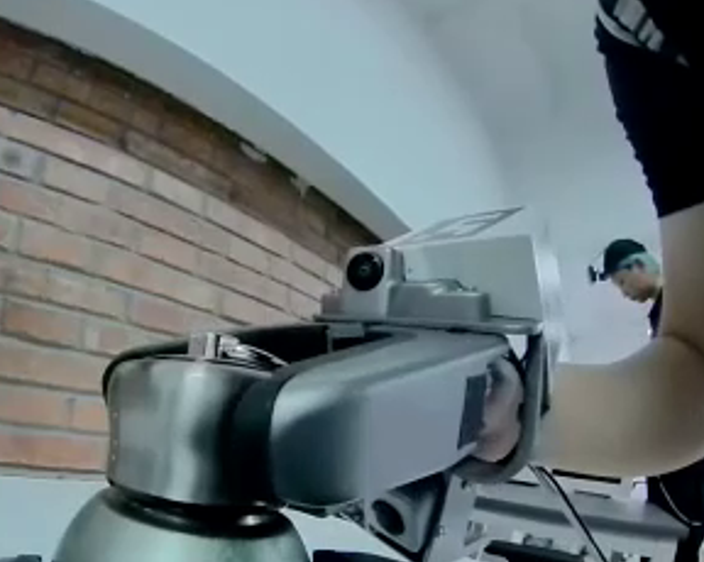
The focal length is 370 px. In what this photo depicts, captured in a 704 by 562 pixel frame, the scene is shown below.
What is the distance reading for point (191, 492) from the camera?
0.05 metres

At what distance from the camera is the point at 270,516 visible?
62 mm

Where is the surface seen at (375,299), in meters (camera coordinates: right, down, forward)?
(0.010, 0.008, 0.166)

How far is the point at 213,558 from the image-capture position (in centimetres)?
5.0

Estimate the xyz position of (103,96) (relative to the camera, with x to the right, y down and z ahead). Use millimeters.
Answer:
(-388, -352, 542)

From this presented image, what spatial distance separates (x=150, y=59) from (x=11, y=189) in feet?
1.05

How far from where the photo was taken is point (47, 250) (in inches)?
16.05

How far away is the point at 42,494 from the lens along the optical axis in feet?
0.84

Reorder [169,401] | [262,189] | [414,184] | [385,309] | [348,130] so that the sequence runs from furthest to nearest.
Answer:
[414,184], [348,130], [262,189], [385,309], [169,401]

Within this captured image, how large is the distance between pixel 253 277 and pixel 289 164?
27.4cm

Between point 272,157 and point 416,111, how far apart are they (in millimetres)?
731

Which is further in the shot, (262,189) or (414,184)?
(414,184)

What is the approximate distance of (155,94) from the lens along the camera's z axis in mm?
636

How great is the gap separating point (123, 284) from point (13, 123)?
311 mm

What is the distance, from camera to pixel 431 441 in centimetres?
7.9

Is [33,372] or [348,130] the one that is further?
[348,130]

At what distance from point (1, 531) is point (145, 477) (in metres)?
0.28

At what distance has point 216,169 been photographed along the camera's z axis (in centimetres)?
72.5

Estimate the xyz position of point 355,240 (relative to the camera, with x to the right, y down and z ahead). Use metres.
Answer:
(0.011, -0.114, 1.125)

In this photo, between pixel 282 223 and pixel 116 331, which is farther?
pixel 282 223

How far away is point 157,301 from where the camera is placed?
54.7 cm

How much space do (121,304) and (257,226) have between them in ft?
1.20

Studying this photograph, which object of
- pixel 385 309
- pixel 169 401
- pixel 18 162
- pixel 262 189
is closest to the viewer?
pixel 169 401
